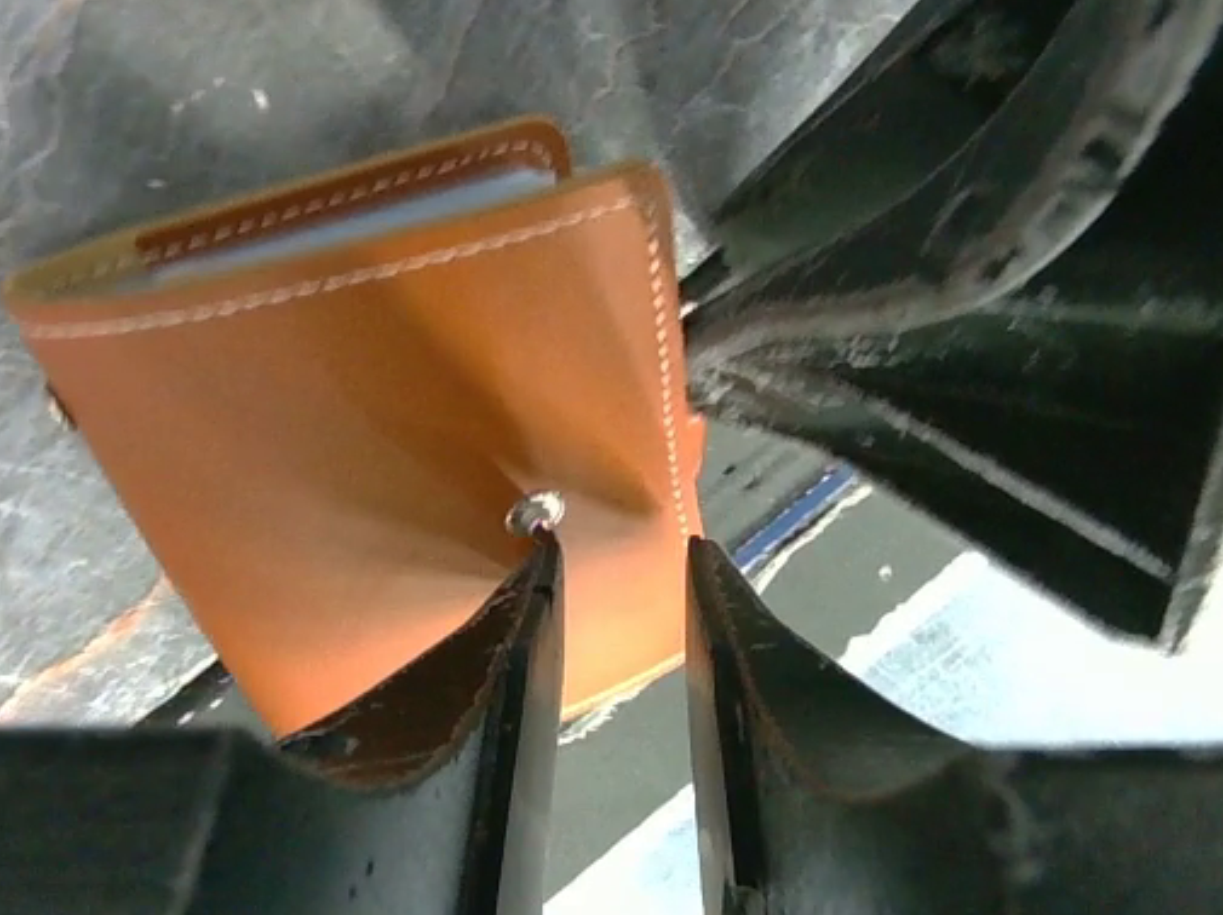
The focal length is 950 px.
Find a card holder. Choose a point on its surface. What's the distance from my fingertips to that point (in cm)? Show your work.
Where the fingertips would meet: pixel (621, 568), depth ≈ 14.9 cm
Card holder: pixel (320, 373), depth ≈ 11.2 cm
Ahead = object depth - fingertip depth = 11.2 - 14.9 = -3.7 cm
Right of the fingertips ≈ -3.5 cm
Down from the fingertips ≈ -2.8 cm
Straight-line distance = √(ahead² + right² + down²) = √((-3.7)² + (-3.5)² + (-2.8)²) = 5.8 cm
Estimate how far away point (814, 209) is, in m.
0.14
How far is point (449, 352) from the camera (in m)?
0.12
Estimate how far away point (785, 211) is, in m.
0.14
